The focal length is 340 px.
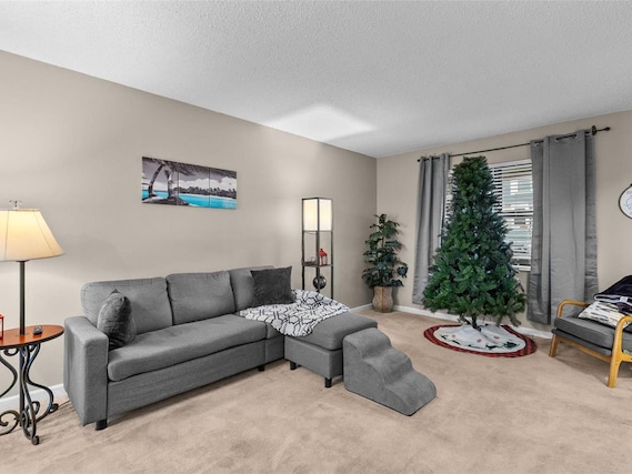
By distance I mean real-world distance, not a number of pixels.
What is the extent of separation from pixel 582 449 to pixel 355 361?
4.80 ft

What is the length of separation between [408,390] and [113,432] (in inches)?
79.4

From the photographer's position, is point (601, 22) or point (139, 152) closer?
point (601, 22)

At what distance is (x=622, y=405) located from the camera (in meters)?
2.49

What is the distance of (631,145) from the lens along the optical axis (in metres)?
3.67

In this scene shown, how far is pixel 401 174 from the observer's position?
18.5ft

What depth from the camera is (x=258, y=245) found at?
4189 mm

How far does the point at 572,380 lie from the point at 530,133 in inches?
118

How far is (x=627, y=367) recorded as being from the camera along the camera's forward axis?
315 cm

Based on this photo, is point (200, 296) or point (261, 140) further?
point (261, 140)

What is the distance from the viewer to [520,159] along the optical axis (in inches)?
175

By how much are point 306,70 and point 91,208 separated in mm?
2177

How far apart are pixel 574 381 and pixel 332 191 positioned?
3595 millimetres

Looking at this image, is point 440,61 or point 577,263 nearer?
point 440,61

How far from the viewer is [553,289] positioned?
4.05 m

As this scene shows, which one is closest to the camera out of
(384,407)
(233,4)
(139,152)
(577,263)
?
(233,4)

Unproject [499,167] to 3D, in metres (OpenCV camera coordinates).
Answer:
(2.54, -0.97, 4.64)

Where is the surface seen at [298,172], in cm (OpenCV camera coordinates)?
(-25, -90, 466)

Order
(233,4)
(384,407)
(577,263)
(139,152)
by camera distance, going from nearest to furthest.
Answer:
1. (233,4)
2. (384,407)
3. (139,152)
4. (577,263)

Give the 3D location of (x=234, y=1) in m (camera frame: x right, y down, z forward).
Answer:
(-0.48, -1.39, 1.98)

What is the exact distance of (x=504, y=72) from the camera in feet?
9.30

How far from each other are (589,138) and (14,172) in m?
5.66

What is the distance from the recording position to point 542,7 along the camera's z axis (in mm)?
2016
